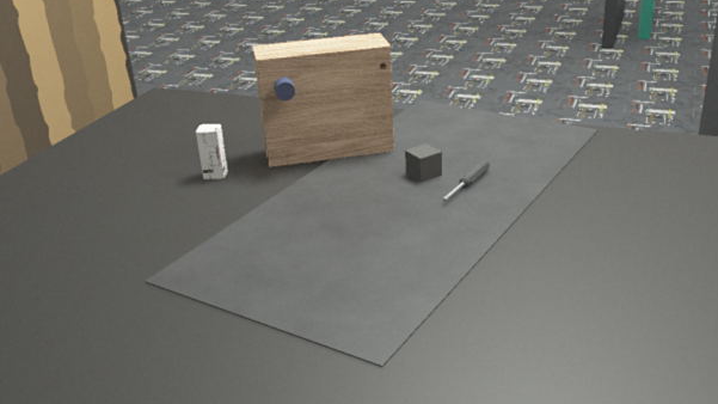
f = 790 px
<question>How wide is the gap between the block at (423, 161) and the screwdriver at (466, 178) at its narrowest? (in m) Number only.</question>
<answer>0.04</answer>
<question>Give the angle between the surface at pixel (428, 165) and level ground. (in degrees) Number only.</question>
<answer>90</answer>
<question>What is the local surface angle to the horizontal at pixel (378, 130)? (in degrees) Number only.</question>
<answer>90</answer>
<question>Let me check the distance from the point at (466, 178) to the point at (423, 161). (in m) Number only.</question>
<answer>0.06</answer>
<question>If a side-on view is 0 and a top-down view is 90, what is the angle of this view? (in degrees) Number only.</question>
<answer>27</answer>
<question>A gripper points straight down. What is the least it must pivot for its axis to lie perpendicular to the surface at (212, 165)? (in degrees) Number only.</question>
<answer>90</answer>
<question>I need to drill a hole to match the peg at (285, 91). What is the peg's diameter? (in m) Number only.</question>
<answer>0.03</answer>
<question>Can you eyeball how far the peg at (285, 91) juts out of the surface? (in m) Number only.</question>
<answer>0.02</answer>
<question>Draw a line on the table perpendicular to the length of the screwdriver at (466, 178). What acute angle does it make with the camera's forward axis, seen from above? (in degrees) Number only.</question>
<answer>57</answer>
